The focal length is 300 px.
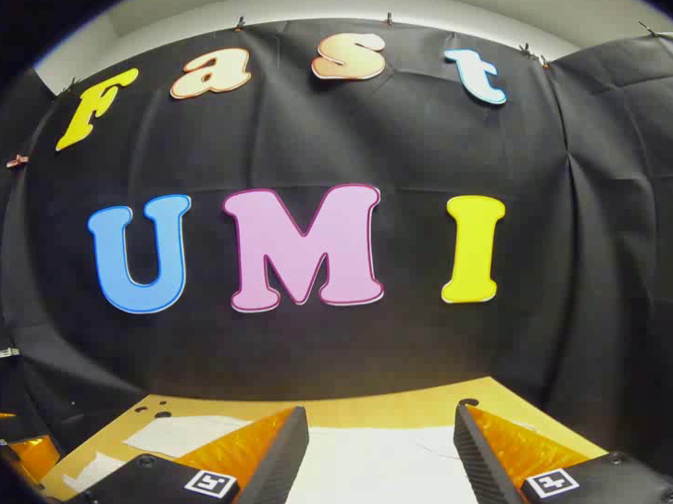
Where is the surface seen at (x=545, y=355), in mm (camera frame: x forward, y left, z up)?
(742, -685, -378)

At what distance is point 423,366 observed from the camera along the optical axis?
29.49 inches

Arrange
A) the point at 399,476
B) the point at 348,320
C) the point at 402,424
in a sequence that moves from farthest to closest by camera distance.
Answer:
1. the point at 348,320
2. the point at 402,424
3. the point at 399,476

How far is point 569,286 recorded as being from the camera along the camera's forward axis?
2.383 feet

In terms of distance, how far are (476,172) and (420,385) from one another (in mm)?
702

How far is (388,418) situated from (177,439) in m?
0.52

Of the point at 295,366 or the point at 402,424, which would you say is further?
the point at 295,366

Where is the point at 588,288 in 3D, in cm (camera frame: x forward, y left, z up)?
(66.1, -76.6, -10.7)

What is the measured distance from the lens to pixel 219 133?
2.147ft

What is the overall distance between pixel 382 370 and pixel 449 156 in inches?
26.57

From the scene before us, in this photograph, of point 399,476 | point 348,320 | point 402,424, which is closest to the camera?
point 399,476

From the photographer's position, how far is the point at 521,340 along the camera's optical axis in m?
0.76

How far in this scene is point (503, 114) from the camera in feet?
2.30

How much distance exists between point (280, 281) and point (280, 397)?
37.4 cm

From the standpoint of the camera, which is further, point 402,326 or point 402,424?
point 402,326

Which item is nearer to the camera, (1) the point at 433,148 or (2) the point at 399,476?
(2) the point at 399,476

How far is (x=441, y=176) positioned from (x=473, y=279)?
0.33 metres

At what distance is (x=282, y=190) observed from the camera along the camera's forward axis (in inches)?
26.53

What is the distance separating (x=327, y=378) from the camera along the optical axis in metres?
0.73

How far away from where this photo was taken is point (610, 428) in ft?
1.50

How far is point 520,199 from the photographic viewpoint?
0.72m

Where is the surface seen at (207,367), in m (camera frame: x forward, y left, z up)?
(0.710, 0.370, -0.346)

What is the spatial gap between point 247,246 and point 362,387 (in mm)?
519
